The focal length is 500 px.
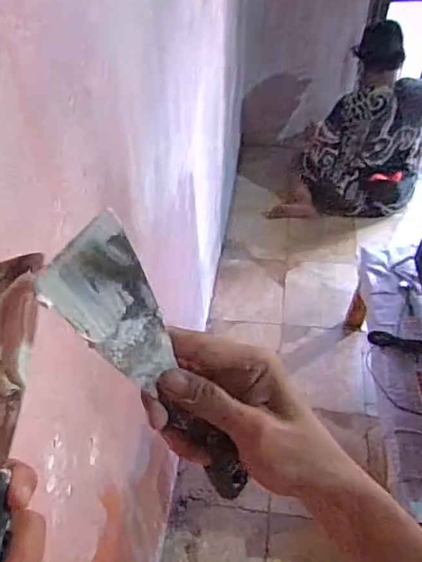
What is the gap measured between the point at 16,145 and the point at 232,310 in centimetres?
181.0

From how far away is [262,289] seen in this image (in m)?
2.318

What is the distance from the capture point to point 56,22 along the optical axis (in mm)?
529

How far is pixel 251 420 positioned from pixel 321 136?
8.139 feet

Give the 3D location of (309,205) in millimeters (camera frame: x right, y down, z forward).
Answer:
(478, -352, 2689)

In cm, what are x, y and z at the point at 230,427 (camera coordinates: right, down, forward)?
(1.1, 7.9, 26.3)

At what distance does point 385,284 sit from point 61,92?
137.0cm

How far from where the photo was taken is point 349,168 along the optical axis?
252.0 cm

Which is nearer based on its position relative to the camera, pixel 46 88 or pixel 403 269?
pixel 46 88

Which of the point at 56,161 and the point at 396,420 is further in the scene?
the point at 396,420

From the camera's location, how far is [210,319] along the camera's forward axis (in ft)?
7.014

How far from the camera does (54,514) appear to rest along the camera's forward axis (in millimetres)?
562

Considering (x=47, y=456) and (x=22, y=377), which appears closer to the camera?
(x=22, y=377)

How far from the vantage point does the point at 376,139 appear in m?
2.420

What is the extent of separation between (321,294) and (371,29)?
1225mm

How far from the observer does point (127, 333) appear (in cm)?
24.5

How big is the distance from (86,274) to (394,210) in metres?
2.501

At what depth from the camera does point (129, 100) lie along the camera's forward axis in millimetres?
823

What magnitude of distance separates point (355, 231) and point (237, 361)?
2420mm

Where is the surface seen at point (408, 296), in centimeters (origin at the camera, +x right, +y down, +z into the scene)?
(59.0, 6.2, 161.6)

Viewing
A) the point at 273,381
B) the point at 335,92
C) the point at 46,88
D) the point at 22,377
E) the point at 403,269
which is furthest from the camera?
the point at 335,92

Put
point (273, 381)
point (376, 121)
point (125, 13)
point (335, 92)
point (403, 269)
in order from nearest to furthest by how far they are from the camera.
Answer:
point (273, 381) → point (125, 13) → point (403, 269) → point (376, 121) → point (335, 92)

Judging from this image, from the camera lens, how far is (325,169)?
259.3cm
